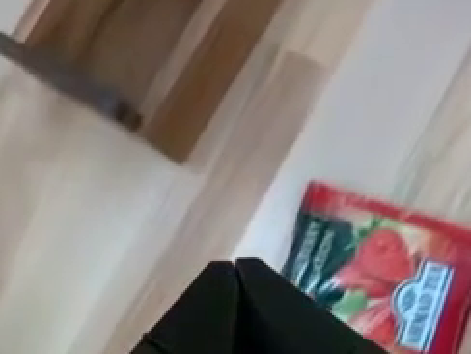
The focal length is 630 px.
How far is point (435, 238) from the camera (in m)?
0.24
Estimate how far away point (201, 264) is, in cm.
26.9
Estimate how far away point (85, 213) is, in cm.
29.2
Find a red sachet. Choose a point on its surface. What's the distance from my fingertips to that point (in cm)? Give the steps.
Where the fingertips would meet: at (239, 292), depth ~ 11.0 cm
Red sachet: at (392, 267), depth ~ 23.9 cm
Ahead = object depth - fingertip depth = 23.9 - 11.0 = 12.9 cm
Right of the fingertips ~ 7.1 cm
Down from the fingertips ~ 1.3 cm
Total distance = sqrt(ahead**2 + right**2 + down**2) = sqrt(12.9**2 + 7.1**2 + 1.3**2) = 14.8 cm
